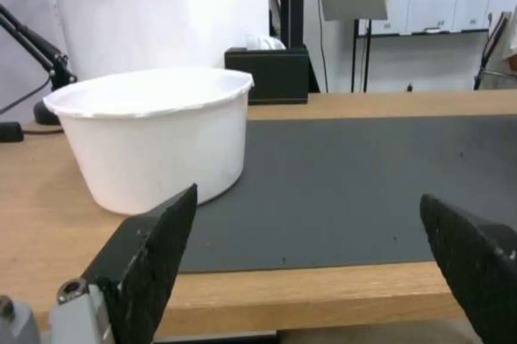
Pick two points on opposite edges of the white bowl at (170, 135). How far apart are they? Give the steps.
Real size: about 18.1 cm
Edges: (74, 152), (245, 123)
Apparent size = sqrt((245 - 74)^2 + (152 - 123)^2) = 173 px
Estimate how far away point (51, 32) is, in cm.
71.1
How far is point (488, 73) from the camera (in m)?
2.001
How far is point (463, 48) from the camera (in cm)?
298.4
